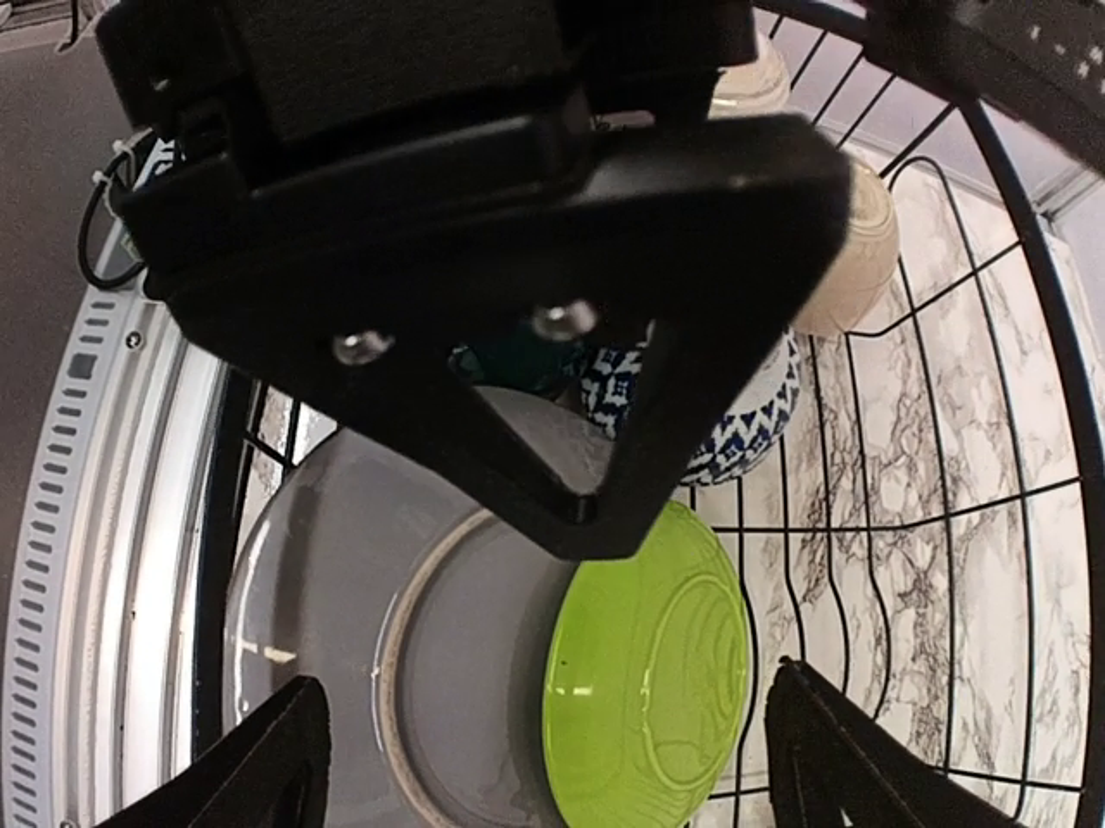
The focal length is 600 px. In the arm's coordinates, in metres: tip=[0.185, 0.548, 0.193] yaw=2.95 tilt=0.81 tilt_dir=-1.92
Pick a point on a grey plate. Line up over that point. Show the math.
Grey plate: pixel (377, 585)
Spot straight below the gripper: (500, 670)
Gap right in the picture ≈ -0.037 m
Gap up in the picture ≈ 0.026 m
Picture right, in the arm's axes = (cos(yaw), sin(yaw)) = (cos(2.95), sin(2.95)) = (-0.982, 0.190)
Picture up, in the arm's axes = (-sin(yaw), cos(yaw)) = (-0.190, -0.982)
Move = gap right × picture right + gap up × picture up = -0.037 × (-0.982, 0.190) + 0.026 × (-0.190, -0.982) = (0.031, -0.033) m
New position = tip + move = (0.185, 0.548) + (0.031, -0.033) = (0.216, 0.515) m
Length of the move = √(0.031² + (-0.033)²) = 0.045 m
Lined up to begin with (within 0.02 m)? 0.045 ≥ 0.02, so no
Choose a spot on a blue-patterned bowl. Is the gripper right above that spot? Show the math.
Blue-patterned bowl: pixel (757, 418)
Spot straight below the gripper: (500, 670)
Gap right in the picture ≈ 0.115 m
Gap up in the picture ≈ 0.097 m
Picture right, in the arm's axes = (cos(yaw), sin(yaw)) = (cos(2.95), sin(2.95)) = (-0.982, 0.190)
Picture up, in the arm's axes = (-sin(yaw), cos(yaw)) = (-0.190, -0.982)
Move = gap right × picture right + gap up × picture up = 0.115 × (-0.982, 0.190) + 0.097 × (-0.190, -0.982) = (-0.131, -0.073) m
New position = tip + move = (0.185, 0.548) + (-0.131, -0.073) = (0.054, 0.475) m
Length of the move = √((-0.131)² + (-0.073)²) = 0.150 m
Lined up (within 0.02 m)? 0.150 ≥ 0.02, so no
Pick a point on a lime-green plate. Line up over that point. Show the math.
Lime-green plate: pixel (646, 677)
Spot straight below the gripper: (500, 670)
Gap right in the picture ≈ 0.050 m
Gap up in the picture ≈ -0.006 m
Picture right, in the arm's axes = (cos(yaw), sin(yaw)) = (cos(2.95), sin(2.95)) = (-0.982, 0.190)
Picture up, in the arm's axes = (-sin(yaw), cos(yaw)) = (-0.190, -0.982)
Move = gap right × picture right + gap up × picture up = 0.050 × (-0.982, 0.190) + (-0.006) × (-0.190, -0.982) = (-0.048, 0.015) m
New position = tip + move = (0.185, 0.548) + (-0.048, 0.015) = (0.137, 0.563) m
Length of the move = √((-0.048)² + 0.015²) = 0.050 m
Lined up to begin with (within 0.02 m)? 0.050 ≥ 0.02, so no
